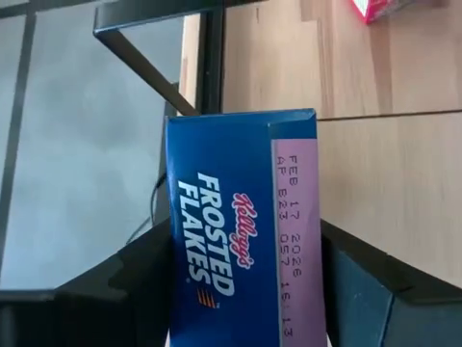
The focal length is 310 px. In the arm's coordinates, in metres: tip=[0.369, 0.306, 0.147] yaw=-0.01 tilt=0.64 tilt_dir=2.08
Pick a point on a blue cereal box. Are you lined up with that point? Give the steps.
Blue cereal box: pixel (239, 226)
Spot straight below the gripper: (246, 231)
Error right in the image ≈ 0.006 m, after correcting for the viewing angle (in raw pixels, the point is left of the landing spot)
Error up in the image ≈ 0.000 m
Image right, in the arm's axes = (cos(yaw), sin(yaw)) = (cos(-0.01), sin(-0.01)) = (1.000, -0.010)
Image up, in the arm's axes = (-sin(yaw), cos(yaw)) = (0.010, 1.000)
Move = error right × image right + error up × image up = 0.006 × (1.000, -0.010) + 0.000 × (0.010, 1.000) = (0.006, 0.000) m
Goal = tip + move = (0.369, 0.306) + (0.006, 0.000) = (0.375, 0.306) m
Distance to move = √(0.006² + 0.000²) = 0.006 m
Lined up (within 0.02 m)? 0.006 < 0.02, so yes
